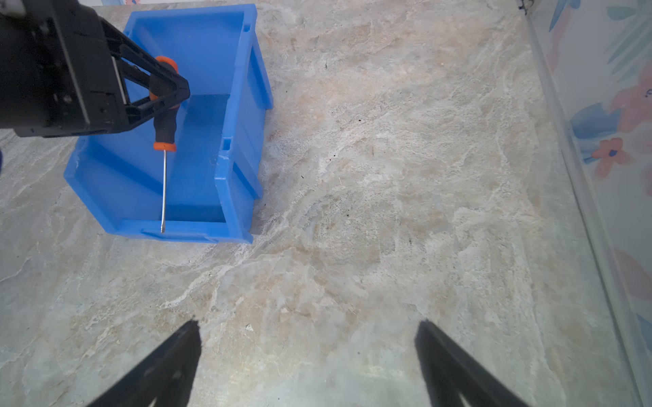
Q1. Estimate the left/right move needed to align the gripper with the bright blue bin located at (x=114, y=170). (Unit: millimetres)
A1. left: 204 millimetres

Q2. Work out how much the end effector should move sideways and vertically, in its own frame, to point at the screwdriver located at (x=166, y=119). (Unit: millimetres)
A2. left: 129 millimetres / up: 57 millimetres

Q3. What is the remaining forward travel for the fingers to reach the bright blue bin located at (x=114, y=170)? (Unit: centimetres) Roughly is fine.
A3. approx. 17 centimetres

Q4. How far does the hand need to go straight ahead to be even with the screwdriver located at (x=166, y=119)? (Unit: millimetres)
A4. approx. 160 millimetres

